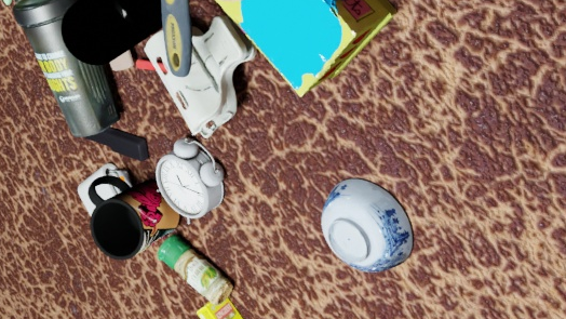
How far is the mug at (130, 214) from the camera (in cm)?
132.6
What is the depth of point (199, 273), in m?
1.32
